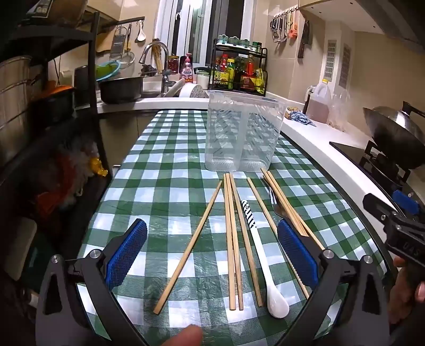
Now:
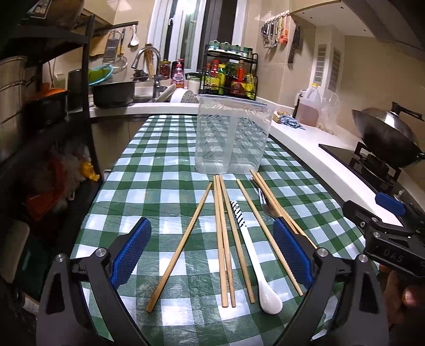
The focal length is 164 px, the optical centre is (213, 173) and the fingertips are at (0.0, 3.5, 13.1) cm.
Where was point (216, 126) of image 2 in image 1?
[227, 122]
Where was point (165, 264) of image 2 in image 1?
[174, 266]
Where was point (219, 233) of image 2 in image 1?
[228, 234]
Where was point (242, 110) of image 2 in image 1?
[252, 106]
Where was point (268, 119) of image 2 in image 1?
[280, 116]
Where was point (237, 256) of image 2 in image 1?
[247, 258]
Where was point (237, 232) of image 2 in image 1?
[247, 233]
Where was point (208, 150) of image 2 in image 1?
[218, 147]
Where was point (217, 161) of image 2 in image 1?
[227, 158]
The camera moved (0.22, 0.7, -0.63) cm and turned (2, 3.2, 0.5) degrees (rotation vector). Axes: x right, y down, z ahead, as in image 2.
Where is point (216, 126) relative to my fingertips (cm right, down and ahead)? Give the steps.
Same point in image 1: (227, 122)
Lens distortion: small
Without the rotation = (227, 122) rotated by (-2, -3.2, -0.5) degrees = (217, 128)
Shift in y = 128 - 126 = 2 px, too small to triangulate
Estimated depth: about 29.0 cm
Right of the camera: about 0.6 cm
Down from the camera: about -8.5 cm
Offset = (right, down, depth) - fingertips = (0.6, -8.5, 29.0) - (0.0, 3.5, 13.1) = (0.6, -12.0, 15.9) cm
Between the fingers? no
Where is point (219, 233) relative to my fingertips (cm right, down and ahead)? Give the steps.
Same point in image 1: (228, 234)
Lens distortion: small
Without the rotation = (228, 234) rotated by (-2, -3.2, -0.5) degrees = (220, 240)
Shift in y = 240 - 233 = 7 px, too small to triangulate
Estimated depth: about 20.9 cm
Right of the camera: about 0.8 cm
Down from the camera: about 8.0 cm
Offset = (right, down, depth) - fingertips = (0.8, 8.0, 20.9) - (0.0, 3.5, 13.1) = (0.8, 4.5, 7.8) cm
Between the fingers? no
